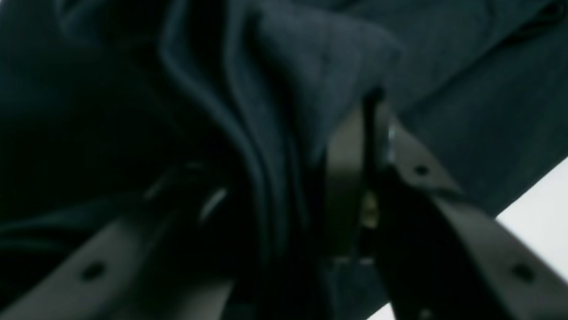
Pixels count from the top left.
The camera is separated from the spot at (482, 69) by 21.1 cm.
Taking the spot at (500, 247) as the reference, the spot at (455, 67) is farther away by 13.5 cm.
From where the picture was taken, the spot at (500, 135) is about 21.5 cm away.
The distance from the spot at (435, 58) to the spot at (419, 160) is 12.2 cm.
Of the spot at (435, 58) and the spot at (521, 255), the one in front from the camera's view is the spot at (521, 255).
